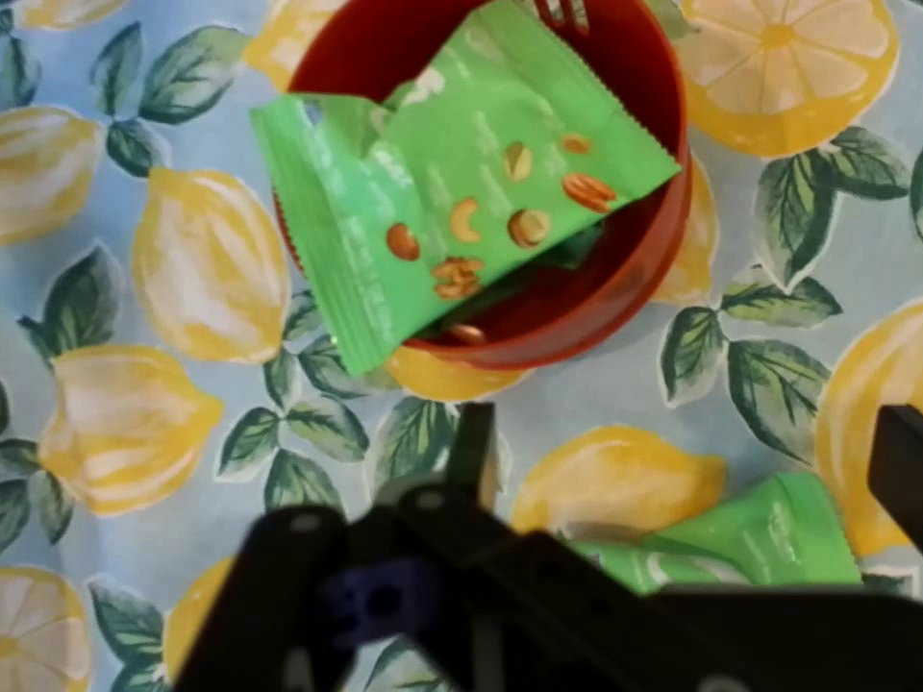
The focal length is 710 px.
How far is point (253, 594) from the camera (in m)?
0.092
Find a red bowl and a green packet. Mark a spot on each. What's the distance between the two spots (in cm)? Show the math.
Red bowl: pixel (375, 46), depth ≈ 22.2 cm
Green packet: pixel (448, 181), depth ≈ 19.2 cm
Offset in the image plane ≈ 5.6 cm
Depth offset = 22.2 - 19.2 = 3.0 cm
Total distance = sqrt(offset in the image plane^2 + depth offset^2) = sqrt(5.6^2 + 3.0^2) = 6.4 cm
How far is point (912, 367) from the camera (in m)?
0.235
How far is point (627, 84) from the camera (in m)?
0.224
